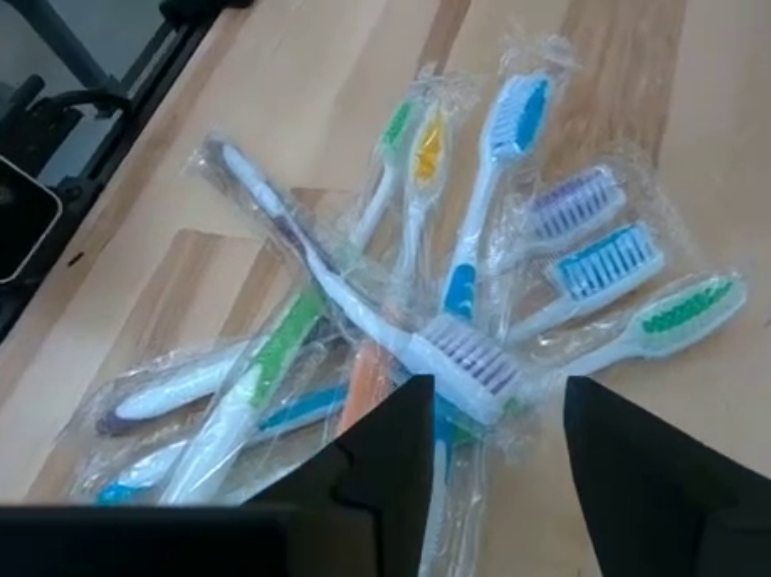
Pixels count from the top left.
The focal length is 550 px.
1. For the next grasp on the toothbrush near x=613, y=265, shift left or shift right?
right
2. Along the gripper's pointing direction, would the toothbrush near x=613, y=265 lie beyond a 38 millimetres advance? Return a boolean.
true
